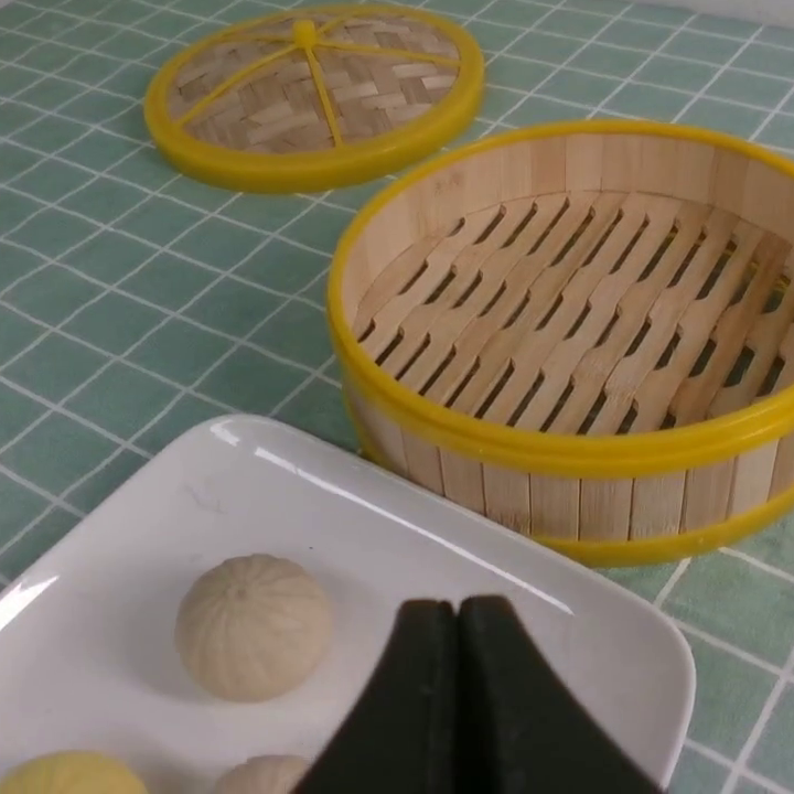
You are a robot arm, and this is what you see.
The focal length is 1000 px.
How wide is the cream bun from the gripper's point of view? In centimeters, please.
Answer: That'd be about 5.0 cm.
